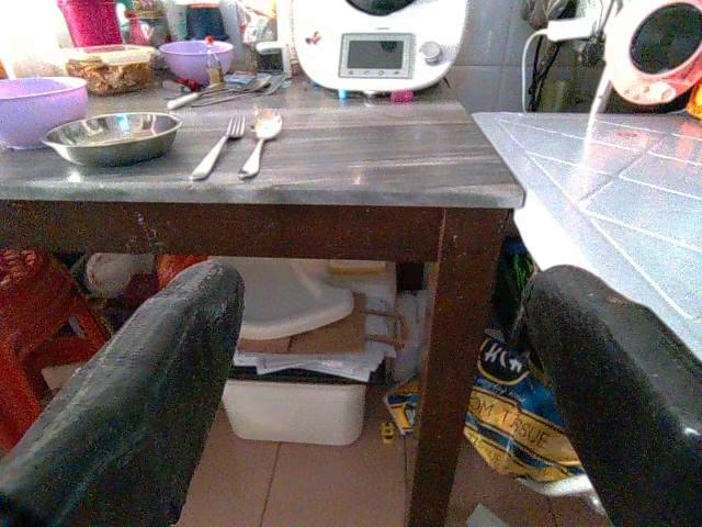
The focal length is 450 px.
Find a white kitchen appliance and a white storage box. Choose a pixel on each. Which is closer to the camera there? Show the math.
White kitchen appliance: at (352, 48), depth ≈ 72.7 cm
White storage box: at (293, 412), depth ≈ 92.3 cm
Depths: 72.7 < 92.3
Answer: white kitchen appliance
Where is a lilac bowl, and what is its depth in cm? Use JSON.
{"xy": [40, 103], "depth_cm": 47.8}
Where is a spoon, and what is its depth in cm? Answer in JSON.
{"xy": [269, 121], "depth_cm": 54.5}
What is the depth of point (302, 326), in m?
0.90
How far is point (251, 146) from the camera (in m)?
0.51
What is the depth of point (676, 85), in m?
0.61
